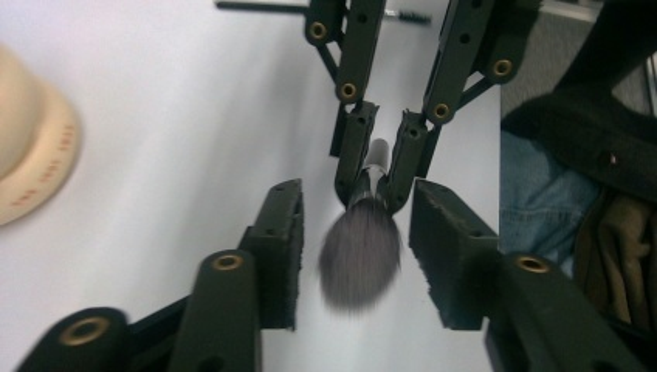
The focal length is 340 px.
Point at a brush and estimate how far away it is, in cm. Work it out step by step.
Pixel: (358, 256)
Endpoints: (341, 215), (399, 244)
Size in pixels = sqrt((399 - 341)^2 + (244 - 215)^2) = 65 px
Actual size ≈ 2.4 cm
Depth = focal length * actual size / size in pixels = 340 * 2.4 / 65 = 12.6 cm
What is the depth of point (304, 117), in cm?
23.3
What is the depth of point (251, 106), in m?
0.23
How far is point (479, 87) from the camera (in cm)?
11.7
